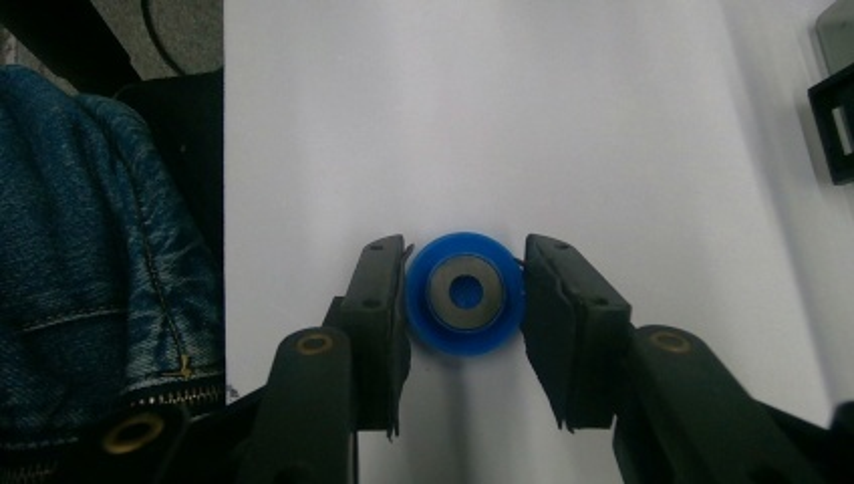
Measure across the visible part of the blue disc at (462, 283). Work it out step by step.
True size: about 2.9 cm
Endpoints: (458, 235), (470, 355)
Size in pixels = sqrt((470 - 458)^2 + (355 - 235)^2) = 121 px
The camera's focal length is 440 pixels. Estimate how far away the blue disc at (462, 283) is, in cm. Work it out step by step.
Distance from the camera = focal length * true size / size in pixels = 440 * 2.9 / 121 = 10.5 cm
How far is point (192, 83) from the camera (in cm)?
25.1
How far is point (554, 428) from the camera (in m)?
0.104
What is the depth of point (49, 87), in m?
0.204
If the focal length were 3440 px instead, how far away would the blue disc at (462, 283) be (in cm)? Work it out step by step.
Distance from the camera = focal length * true size / size in pixels = 3440 * 2.9 / 121 = 82.4 cm
